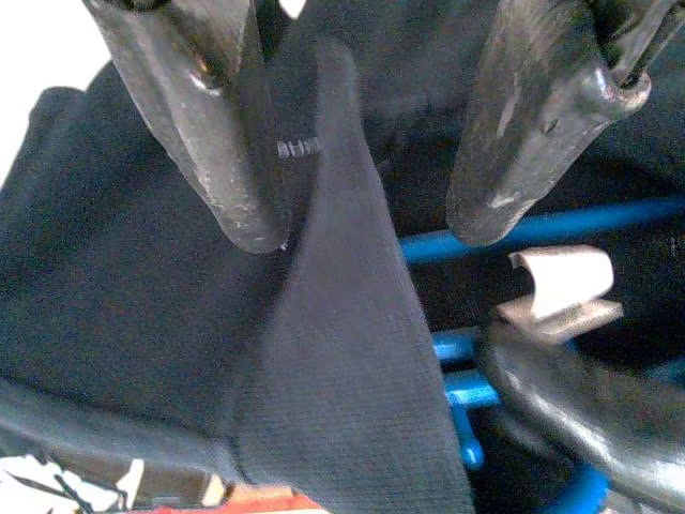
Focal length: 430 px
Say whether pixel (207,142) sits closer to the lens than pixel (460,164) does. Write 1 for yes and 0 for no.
1
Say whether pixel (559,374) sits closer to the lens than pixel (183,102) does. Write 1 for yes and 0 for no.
0
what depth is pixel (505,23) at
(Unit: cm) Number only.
6.6
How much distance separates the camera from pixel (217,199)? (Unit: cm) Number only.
7.4
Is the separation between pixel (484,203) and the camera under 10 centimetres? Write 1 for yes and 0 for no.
1
